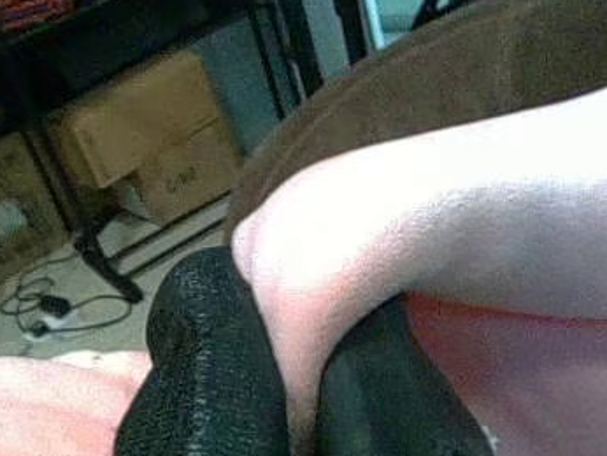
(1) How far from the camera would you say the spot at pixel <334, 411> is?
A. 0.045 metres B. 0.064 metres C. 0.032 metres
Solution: B.
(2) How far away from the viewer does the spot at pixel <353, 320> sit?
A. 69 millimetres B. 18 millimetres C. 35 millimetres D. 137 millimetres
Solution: A.
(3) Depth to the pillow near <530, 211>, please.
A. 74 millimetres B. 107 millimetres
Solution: A.
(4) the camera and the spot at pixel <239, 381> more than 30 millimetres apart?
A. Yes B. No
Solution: A.
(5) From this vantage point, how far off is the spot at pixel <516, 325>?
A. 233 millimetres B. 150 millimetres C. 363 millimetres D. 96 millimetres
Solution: D.
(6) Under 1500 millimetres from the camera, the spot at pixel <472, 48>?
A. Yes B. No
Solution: A.
